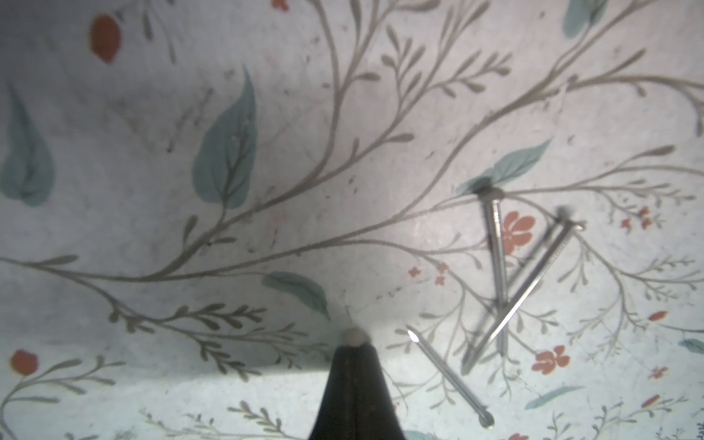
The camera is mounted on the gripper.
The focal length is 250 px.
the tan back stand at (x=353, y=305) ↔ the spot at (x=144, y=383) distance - Not in this picture.
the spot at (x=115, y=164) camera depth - 6.0 centimeters.
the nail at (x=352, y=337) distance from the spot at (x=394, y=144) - 6.6 centimeters.
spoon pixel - No spoon visible.
